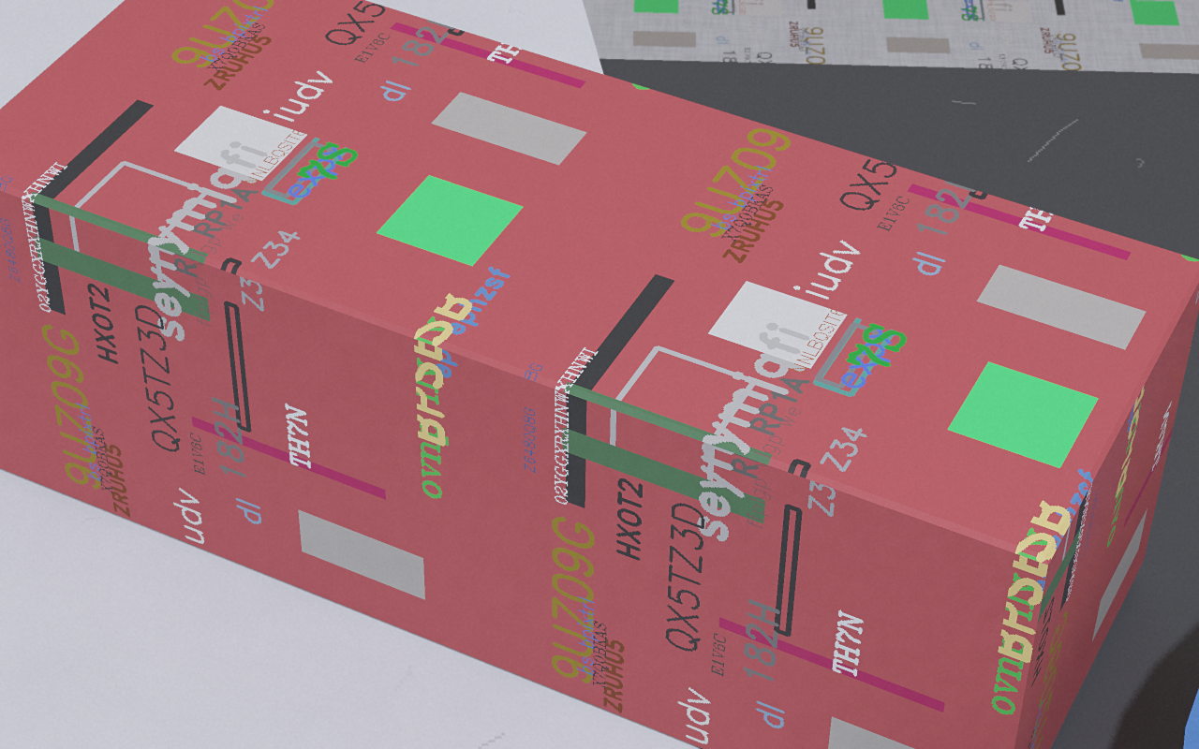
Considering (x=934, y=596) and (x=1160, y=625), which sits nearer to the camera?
(x=934, y=596)

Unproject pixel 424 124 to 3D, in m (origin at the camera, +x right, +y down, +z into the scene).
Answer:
(-0.029, -0.041, 0.440)

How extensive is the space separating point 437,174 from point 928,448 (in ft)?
0.318

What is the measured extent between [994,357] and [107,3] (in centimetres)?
26.3

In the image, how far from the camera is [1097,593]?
16.65 inches

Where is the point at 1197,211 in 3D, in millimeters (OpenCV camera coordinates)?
(122, -33, 541)

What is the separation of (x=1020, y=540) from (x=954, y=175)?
0.622ft

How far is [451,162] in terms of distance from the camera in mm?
433

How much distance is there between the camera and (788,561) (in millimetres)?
393

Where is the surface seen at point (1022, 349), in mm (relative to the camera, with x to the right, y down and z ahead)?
(64, -4, 401)

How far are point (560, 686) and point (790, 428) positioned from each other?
0.075 meters

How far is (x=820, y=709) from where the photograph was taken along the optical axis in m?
0.410

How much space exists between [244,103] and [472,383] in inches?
2.93

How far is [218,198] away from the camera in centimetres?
42.5

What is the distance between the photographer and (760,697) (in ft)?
1.363

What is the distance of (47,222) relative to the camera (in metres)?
0.426

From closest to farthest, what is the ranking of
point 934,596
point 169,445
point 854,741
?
point 934,596
point 854,741
point 169,445

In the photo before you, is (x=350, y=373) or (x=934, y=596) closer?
(x=934, y=596)

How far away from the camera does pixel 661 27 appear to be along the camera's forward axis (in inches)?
82.33

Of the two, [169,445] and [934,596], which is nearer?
[934,596]

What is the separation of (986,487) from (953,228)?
0.058 metres

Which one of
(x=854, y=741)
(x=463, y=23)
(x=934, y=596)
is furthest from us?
(x=463, y=23)

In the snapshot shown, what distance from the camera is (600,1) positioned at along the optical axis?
83.34 inches
